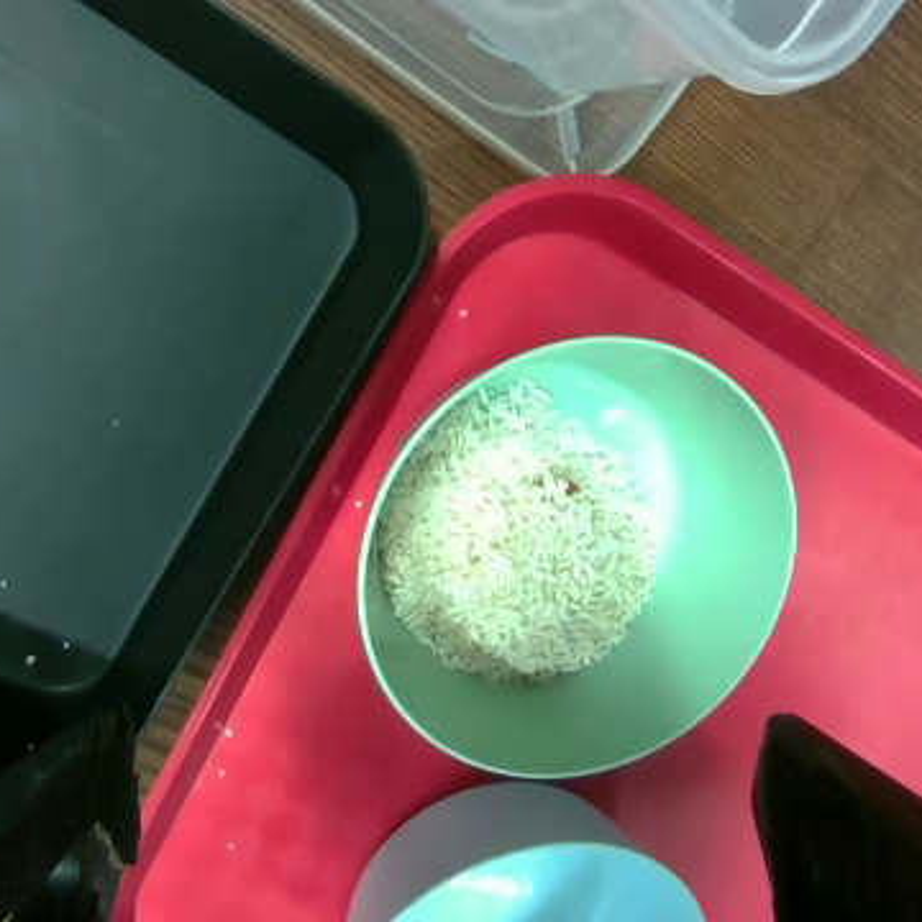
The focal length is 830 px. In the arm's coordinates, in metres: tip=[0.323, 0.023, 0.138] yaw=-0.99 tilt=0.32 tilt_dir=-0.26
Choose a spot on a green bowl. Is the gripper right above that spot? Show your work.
Green bowl: pixel (562, 728)
Where the gripper would land: (327, 469)
Gap right in the image ≈ 0.064 m
Gap up in the image ≈ -0.076 m
Image right, in the arm's axes = (cos(yaw), sin(yaw)) = (cos(-0.99), sin(-0.99)) = (0.549, -0.836)
Image up, in the arm's axes = (-sin(yaw), cos(yaw)) = (0.836, 0.549)
Move = gap right * image right + gap up * image up = 0.064 * (0.549, -0.836) + (-0.076) * (0.836, 0.549) = (-0.028, -0.095) m
Goal = tip + move = (0.323, 0.023) + (-0.028, -0.095) = (0.295, -0.072) m
Distance to move = sqrt((-0.028)^2 + (-0.095)^2) = 0.099 m
Lined up (within 0.02 m)? 0.099 >= 0.02, so no
